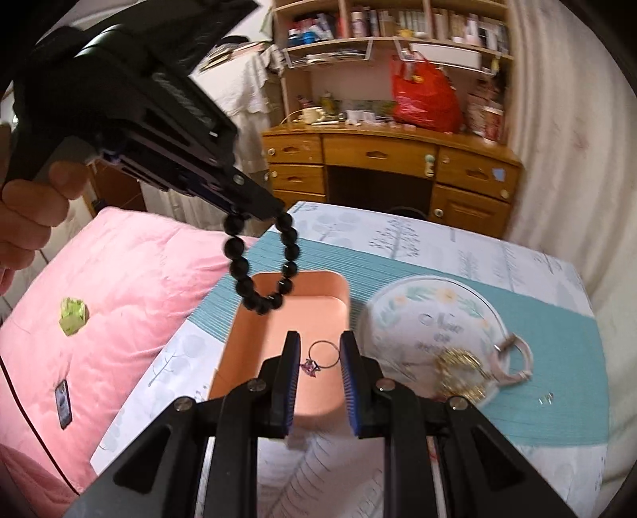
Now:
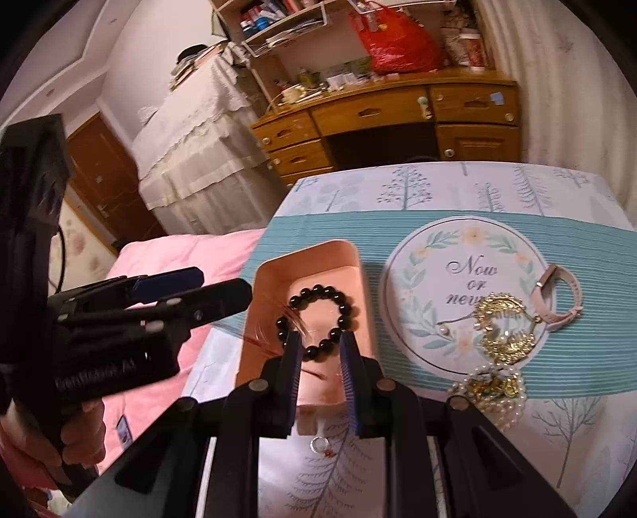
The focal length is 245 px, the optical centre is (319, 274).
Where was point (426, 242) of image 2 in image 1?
[406, 292]
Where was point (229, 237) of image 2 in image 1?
[211, 235]
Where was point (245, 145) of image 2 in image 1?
[251, 149]
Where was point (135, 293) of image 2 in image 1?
moved
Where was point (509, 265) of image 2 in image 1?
[473, 327]
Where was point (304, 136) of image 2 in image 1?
[308, 159]
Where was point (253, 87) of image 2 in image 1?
[276, 96]
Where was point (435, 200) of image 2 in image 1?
[421, 257]
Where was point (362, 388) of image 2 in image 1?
on the gripper
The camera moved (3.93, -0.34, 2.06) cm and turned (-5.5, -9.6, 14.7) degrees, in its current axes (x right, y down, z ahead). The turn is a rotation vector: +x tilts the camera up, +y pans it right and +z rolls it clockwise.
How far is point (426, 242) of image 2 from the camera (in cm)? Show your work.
Match in image 1: (406, 292)
Lens distortion: too large to triangulate
Estimated depth ~ 27.5 cm
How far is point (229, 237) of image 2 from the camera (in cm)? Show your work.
Match in image 1: (211, 235)
Lens distortion: too large to triangulate
Estimated depth ~ 74.5 cm
